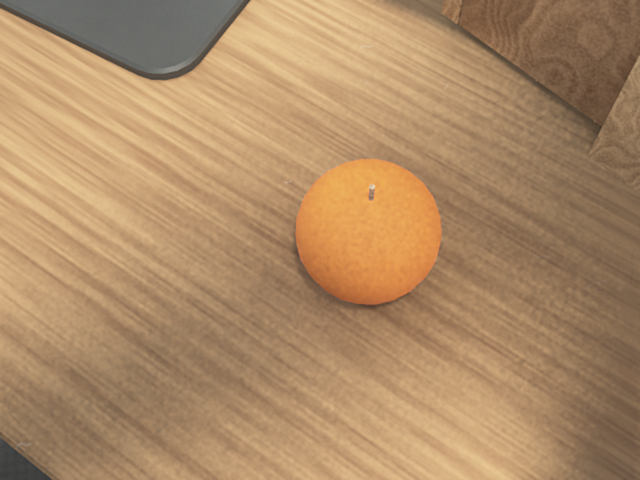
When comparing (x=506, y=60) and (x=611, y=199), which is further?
(x=506, y=60)

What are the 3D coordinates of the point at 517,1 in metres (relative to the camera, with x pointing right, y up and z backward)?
(0.102, 0.123, -0.425)

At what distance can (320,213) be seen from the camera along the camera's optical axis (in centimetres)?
36.5

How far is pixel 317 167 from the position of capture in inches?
17.39

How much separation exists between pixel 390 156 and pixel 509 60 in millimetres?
90

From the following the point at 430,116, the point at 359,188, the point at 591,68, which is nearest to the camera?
the point at 359,188

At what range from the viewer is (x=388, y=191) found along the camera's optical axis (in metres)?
0.363

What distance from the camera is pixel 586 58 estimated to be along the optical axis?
1.365ft

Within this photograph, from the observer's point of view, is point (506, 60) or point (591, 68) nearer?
point (591, 68)

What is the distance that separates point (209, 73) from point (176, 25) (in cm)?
3.4

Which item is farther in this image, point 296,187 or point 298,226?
point 296,187

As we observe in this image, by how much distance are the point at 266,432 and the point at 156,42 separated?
23.0 cm

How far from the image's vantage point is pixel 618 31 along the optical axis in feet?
1.274

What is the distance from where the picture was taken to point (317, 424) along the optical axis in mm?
380

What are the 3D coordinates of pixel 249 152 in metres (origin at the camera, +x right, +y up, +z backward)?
(-0.038, 0.047, -0.446)

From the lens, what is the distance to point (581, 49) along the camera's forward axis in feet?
1.359

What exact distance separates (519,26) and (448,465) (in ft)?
0.754

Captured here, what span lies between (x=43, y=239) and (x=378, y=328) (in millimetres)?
178

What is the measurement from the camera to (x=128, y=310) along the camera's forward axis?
0.406 meters

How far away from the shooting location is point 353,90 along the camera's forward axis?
0.464 meters

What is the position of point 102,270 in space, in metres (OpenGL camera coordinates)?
(-0.110, -0.015, -0.416)

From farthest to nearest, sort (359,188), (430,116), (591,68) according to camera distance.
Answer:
(430,116), (591,68), (359,188)

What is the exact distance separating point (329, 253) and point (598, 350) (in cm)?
14.1
